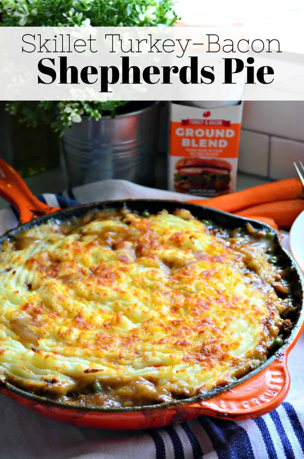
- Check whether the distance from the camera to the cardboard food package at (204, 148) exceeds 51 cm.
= yes
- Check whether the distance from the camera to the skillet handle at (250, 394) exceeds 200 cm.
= no
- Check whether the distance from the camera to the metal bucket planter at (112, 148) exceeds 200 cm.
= no
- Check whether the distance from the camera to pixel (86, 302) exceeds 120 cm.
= no
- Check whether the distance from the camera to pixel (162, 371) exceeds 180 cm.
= no
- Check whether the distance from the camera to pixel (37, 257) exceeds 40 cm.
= yes
